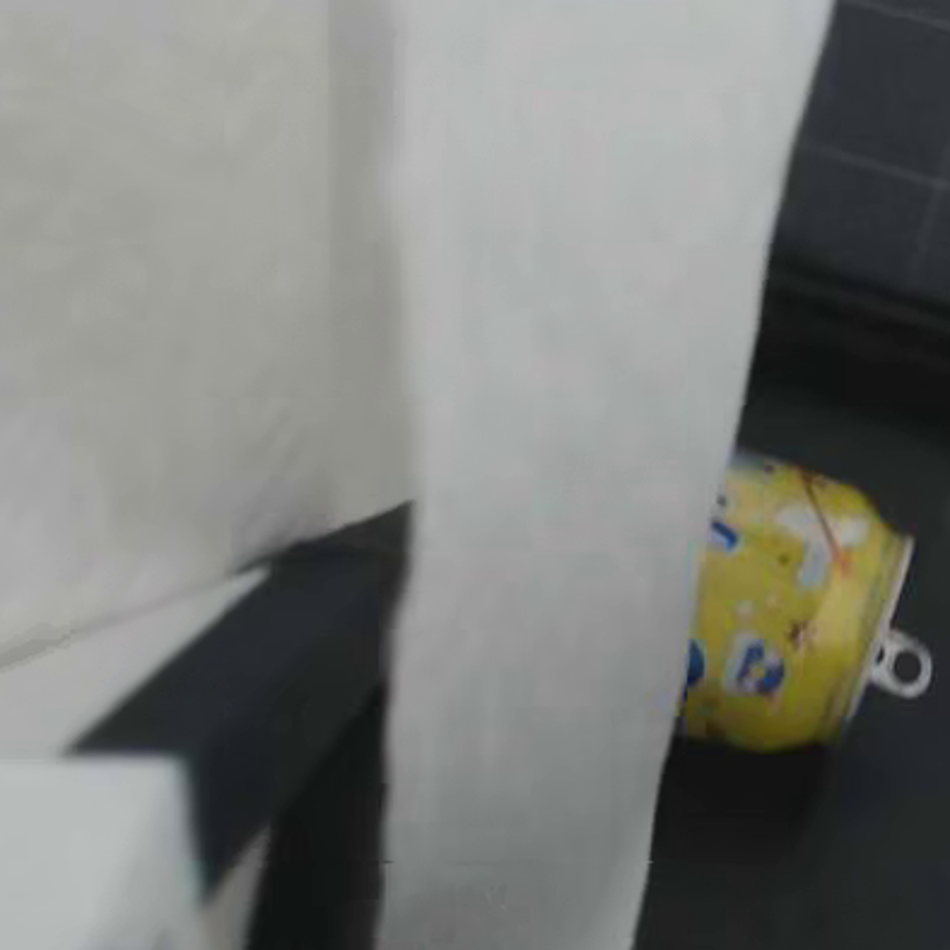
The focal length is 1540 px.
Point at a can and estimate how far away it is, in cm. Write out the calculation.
Position in the image: (801, 579)
Edge pixels: (796, 745), (838, 483)
Apparent size = sqrt((838 - 796)**2 + (745 - 483)**2) = 265 px
True size ~ 6.0 cm
Distance from the camera = focal length * true size / apparent size = 1540 * 6.0 / 265 = 34.9 cm
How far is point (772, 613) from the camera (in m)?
0.33
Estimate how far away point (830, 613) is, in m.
0.33
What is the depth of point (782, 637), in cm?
33.2
